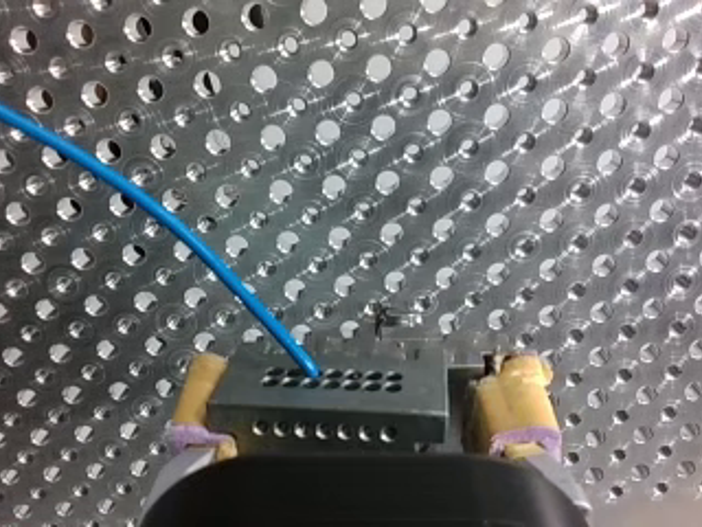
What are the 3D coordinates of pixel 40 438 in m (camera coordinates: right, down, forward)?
(-0.136, 0.076, 0.289)

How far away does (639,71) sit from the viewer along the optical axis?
22.9cm

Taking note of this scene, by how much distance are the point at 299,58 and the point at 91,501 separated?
21.8 centimetres

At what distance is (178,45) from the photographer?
0.229 meters

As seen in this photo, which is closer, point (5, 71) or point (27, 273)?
point (5, 71)

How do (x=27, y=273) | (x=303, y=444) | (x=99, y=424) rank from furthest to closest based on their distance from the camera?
(x=99, y=424), (x=27, y=273), (x=303, y=444)

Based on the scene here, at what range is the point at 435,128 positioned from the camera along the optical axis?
0.237 meters

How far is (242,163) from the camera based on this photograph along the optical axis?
0.798 ft

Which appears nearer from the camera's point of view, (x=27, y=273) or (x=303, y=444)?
(x=303, y=444)

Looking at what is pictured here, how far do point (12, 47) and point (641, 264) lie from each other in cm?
24.1

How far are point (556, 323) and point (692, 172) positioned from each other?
75mm

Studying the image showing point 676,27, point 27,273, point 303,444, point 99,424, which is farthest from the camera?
point 99,424

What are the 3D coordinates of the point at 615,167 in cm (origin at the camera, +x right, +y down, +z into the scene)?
(9.6, -3.5, 24.1)

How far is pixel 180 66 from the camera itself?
9.13 inches

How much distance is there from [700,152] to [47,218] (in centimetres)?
24.2

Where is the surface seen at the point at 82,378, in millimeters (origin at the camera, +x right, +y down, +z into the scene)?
(-113, 48, 278)

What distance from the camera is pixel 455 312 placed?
26.3 cm

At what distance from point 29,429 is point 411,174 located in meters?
0.198

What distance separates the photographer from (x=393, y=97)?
0.234 metres

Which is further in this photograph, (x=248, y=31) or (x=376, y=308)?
(x=376, y=308)

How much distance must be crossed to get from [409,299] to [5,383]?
0.173 m

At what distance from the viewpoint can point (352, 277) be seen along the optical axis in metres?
0.259

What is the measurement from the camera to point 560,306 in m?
0.261
